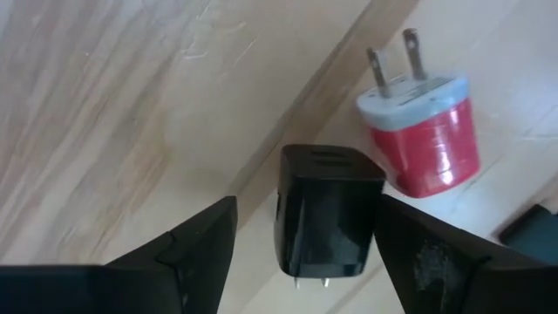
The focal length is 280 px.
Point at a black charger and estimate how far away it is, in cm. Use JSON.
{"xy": [329, 209], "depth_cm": 9.3}
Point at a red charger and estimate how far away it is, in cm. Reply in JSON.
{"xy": [425, 139], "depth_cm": 8.9}
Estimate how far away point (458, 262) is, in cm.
6.2
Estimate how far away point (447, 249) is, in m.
0.065
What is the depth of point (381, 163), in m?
0.106
